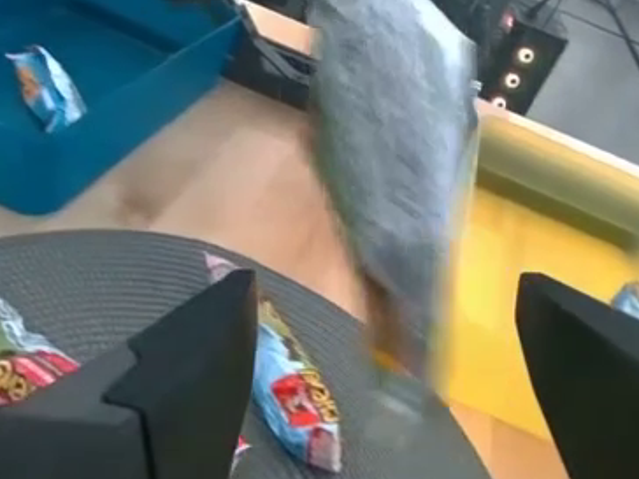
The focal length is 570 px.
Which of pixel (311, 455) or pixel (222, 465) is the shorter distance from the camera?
Pixel (222, 465).
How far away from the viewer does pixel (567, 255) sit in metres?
0.471 m.
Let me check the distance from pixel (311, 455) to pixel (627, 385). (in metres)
0.213 m.
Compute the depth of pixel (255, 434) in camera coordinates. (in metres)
0.282 m.
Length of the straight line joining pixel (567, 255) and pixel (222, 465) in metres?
0.443 m.
